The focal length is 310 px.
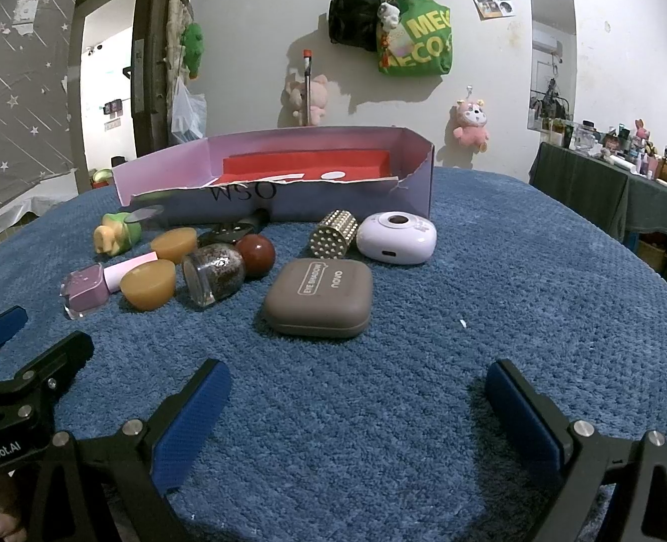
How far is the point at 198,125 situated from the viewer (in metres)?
0.965

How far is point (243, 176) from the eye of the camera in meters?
0.430

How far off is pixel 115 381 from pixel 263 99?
1.508 metres

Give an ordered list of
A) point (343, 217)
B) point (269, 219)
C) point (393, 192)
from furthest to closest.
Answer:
point (269, 219) → point (393, 192) → point (343, 217)

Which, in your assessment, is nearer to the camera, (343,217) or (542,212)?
(343,217)

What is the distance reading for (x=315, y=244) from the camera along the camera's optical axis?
0.646 ft

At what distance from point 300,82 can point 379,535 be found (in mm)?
1489

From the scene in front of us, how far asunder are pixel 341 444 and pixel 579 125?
5.691ft

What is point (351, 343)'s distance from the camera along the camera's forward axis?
131 millimetres

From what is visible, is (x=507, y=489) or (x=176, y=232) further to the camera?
(x=176, y=232)

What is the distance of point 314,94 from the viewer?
1190mm

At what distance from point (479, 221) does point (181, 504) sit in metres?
0.292

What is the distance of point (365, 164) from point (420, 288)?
1.010 feet

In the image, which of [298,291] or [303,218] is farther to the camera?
[303,218]

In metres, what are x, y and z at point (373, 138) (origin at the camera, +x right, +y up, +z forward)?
(0.055, 0.193, 0.415)

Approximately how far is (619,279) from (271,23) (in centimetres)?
160.5

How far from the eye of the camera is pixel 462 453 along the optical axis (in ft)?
0.264

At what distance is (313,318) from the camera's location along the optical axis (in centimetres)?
12.8

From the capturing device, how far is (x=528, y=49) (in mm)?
986

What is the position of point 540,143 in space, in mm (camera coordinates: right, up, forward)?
(1048, 668, 1219)

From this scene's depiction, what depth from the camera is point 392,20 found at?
88.5 cm

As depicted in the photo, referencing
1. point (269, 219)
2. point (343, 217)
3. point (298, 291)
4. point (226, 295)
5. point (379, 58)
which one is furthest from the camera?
point (379, 58)

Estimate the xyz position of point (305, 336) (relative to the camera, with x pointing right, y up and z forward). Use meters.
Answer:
(-0.013, -0.029, 0.136)
